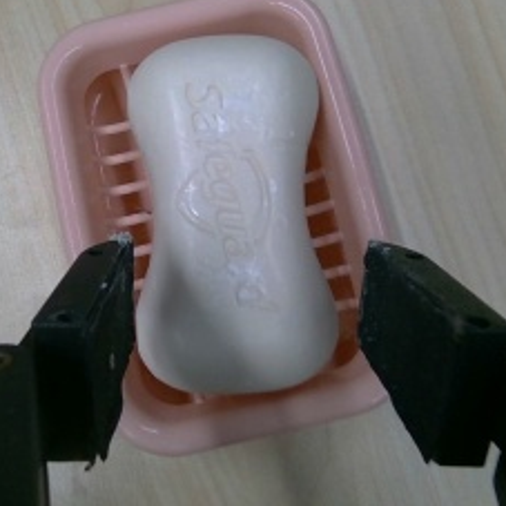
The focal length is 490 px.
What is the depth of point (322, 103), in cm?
13.6
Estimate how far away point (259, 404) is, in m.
0.125
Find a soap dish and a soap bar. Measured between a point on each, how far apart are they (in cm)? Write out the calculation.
Soap dish: pixel (174, 422), depth ≈ 12.5 cm
Soap bar: pixel (235, 315), depth ≈ 11.2 cm
Offset across the image ≈ 3.3 cm
Depth offset = 12.5 - 11.2 = 1.3 cm
Total distance = √(offset across the image² + depth offset²) = √(3.3² + 1.3²) = 3.5 cm
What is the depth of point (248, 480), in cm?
15.4
